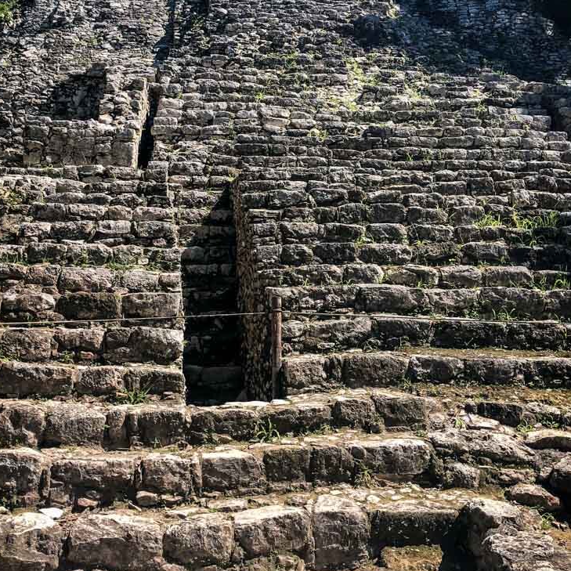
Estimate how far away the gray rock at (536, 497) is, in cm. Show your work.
Edges: (505, 491), (561, 508)
Physical size ≈ 33.4 cm
Size in pixels = √((561 − 505)² + (508 − 491)²) = 59 px
Focal length ≈ 570 px
Depth = focal length × physical size ÷ size in pixels = 570 × 33.4 ÷ 59 = 322.7 cm
